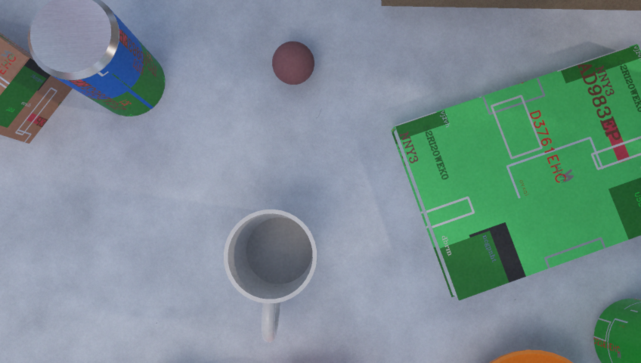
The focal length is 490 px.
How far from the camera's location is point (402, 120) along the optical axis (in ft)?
1.557

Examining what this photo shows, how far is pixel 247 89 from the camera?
18.70 inches

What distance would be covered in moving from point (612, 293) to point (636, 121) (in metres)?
0.163

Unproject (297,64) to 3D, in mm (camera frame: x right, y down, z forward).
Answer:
(-21, -105, 439)

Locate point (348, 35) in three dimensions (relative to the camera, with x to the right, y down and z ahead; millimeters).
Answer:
(27, -144, 482)

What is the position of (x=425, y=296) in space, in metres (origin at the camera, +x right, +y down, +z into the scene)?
(0.098, 0.108, 0.458)

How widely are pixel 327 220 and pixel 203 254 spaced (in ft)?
0.396

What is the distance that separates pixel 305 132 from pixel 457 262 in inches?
7.31

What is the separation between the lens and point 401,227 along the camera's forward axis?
1.522 feet

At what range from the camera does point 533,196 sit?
1.462 feet

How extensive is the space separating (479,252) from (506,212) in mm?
45

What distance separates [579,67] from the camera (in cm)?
45.9

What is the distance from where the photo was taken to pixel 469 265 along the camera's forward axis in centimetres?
43.8

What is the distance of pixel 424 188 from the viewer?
44.4 centimetres

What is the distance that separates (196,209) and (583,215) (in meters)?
0.358

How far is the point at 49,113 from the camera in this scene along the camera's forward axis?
0.464 m

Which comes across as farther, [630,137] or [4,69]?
[630,137]

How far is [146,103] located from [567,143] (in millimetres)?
391

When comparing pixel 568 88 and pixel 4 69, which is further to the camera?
pixel 568 88

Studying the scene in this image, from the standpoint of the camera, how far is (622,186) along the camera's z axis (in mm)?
448
